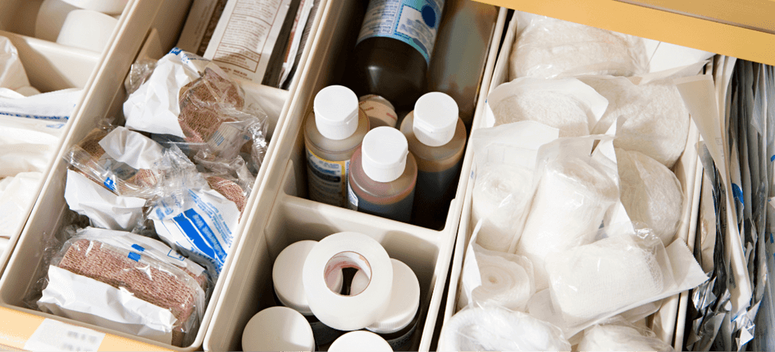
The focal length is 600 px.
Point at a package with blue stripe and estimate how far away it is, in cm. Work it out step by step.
Position in the image: (127, 286)
Endpoints: (48, 267), (203, 305)
Apparent span = √((203 − 48)² + (305 − 267)²) = 160 px
Physical span ≈ 10.7 cm
Depth = focal length × physical span / apparent span = 600 × 10.7 / 160 = 40.1 cm
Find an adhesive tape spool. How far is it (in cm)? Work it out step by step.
Position in the image: (339, 260)
Endpoints: (347, 232), (348, 330)
Apparent span = √((348 − 347)² + (330 − 232)²) = 98 px
Physical span ≈ 6.7 cm
Depth = focal length × physical span / apparent span = 600 × 6.7 / 98 = 41.0 cm
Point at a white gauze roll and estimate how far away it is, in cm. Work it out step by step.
Position in the image: (573, 50)
Endpoints: (511, 47), (645, 55)
Apparent span = √((645 − 511)² + (55 − 47)²) = 134 px
Physical span ≈ 11.2 cm
Depth = focal length × physical span / apparent span = 600 × 11.2 / 134 = 50.1 cm
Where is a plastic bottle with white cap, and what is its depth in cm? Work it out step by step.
Position in the image: (435, 155)
Endpoints: (433, 226), (436, 91)
Apparent span = √((436 − 433)² + (226 − 91)²) = 135 px
Physical span ≈ 10.3 cm
Depth = focal length × physical span / apparent span = 600 × 10.3 / 135 = 45.8 cm
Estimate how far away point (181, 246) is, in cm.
43.8
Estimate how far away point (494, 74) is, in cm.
50.2
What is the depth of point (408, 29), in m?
0.51
